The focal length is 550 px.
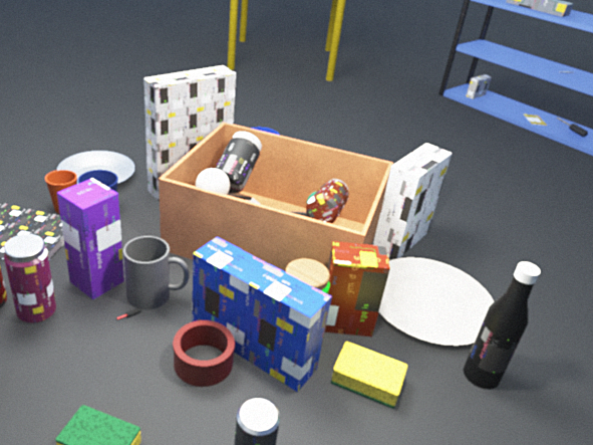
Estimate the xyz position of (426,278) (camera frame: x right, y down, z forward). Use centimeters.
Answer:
(26.6, 11.5, 114.8)

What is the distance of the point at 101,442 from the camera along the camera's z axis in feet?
2.374

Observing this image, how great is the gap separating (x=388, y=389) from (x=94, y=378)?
455 mm

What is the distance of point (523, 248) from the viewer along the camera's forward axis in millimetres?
1291

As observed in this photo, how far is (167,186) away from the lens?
1035 mm

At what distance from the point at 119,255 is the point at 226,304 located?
0.817 ft

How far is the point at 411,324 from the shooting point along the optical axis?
1019 mm

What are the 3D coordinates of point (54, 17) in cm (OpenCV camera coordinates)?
(-109.0, -92.4, 240.5)

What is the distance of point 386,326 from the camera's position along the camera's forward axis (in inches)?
40.23

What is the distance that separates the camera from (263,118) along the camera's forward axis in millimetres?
1737

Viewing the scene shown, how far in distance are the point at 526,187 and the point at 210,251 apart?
1024 mm

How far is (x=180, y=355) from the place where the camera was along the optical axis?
84.3cm

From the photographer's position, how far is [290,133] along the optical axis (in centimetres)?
166.6

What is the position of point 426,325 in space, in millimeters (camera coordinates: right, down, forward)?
(239, 189, 1031)

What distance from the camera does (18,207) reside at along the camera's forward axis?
3.789ft

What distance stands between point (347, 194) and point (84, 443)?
664 millimetres

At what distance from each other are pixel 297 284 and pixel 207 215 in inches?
11.28
